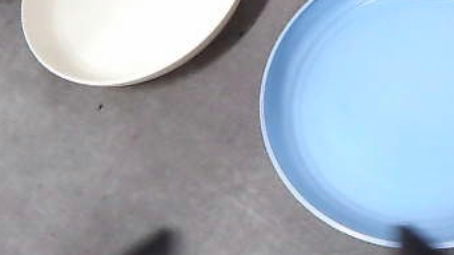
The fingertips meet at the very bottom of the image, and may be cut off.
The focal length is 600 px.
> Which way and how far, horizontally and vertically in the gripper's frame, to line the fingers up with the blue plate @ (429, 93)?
right 9.3 centimeters / down 6.2 centimeters
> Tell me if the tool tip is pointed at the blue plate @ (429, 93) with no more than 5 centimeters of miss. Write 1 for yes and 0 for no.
0
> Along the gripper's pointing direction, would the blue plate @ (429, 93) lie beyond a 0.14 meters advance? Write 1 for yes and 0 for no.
1
